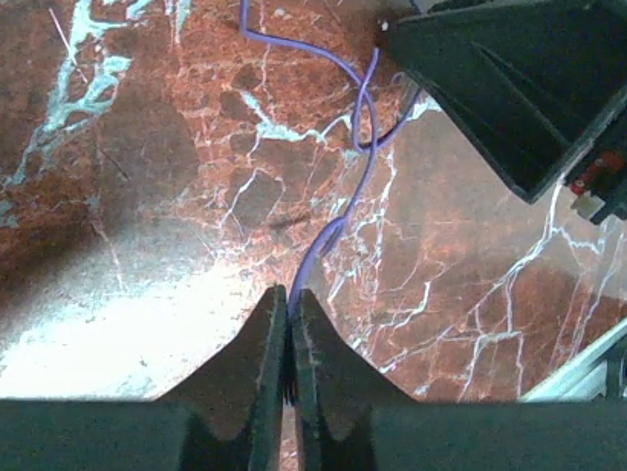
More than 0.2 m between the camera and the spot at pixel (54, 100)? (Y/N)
N

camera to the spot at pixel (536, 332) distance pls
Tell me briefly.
Close to 0.349 m.

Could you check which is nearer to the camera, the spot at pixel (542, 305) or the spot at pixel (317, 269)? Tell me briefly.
Looks like the spot at pixel (317, 269).

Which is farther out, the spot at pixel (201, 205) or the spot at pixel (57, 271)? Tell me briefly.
The spot at pixel (201, 205) is further.

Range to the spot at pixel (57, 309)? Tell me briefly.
The camera is 0.156 m from the spot at pixel (57, 309).

